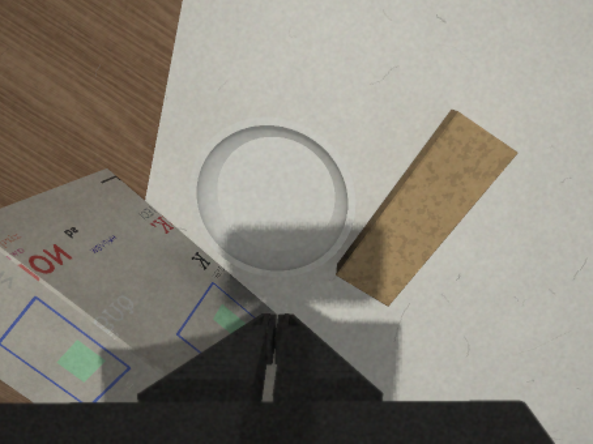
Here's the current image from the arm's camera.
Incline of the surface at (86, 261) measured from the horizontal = 90°
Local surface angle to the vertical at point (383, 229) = 89°
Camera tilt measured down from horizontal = 66°
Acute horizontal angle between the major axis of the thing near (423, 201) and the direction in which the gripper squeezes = 60°
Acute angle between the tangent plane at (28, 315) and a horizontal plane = 0°
